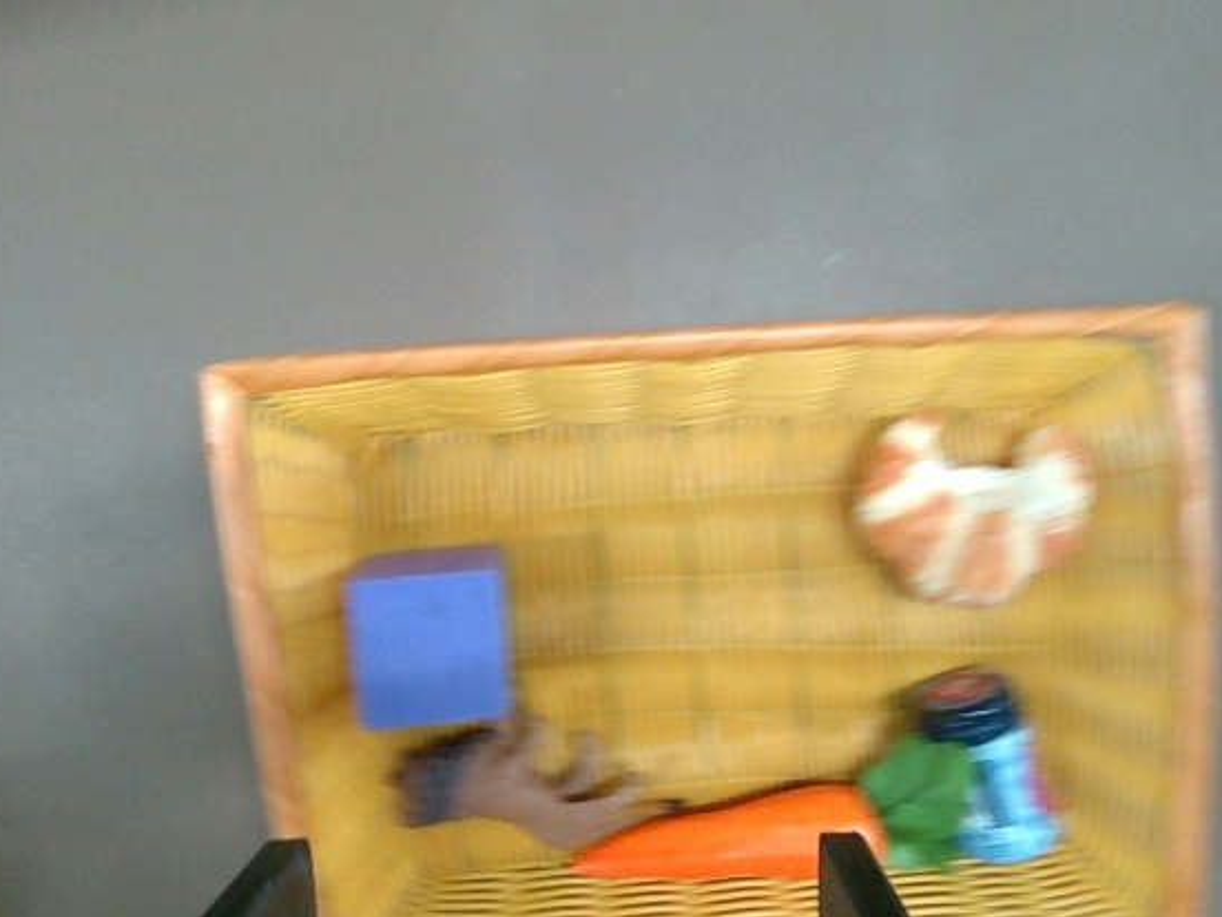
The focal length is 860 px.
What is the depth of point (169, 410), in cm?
39.1
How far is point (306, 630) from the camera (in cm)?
35.6
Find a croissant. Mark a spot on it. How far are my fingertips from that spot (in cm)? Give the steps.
Where the fingertips would meet: at (570, 847), depth ≈ 16.4 cm
Croissant: at (964, 532), depth ≈ 36.3 cm
Ahead = object depth - fingertip depth = 36.3 - 16.4 = 19.9 cm
Right of the fingertips ≈ 15.4 cm
Down from the fingertips ≈ -6.1 cm
Distance = sqrt(ahead^2 + right^2 + down^2) = sqrt(19.9^2 + 15.4^2 + (-6.1)^2) = 25.9 cm
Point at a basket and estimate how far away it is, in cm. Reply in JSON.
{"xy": [707, 619], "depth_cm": 40.9}
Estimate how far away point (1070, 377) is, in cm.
36.7
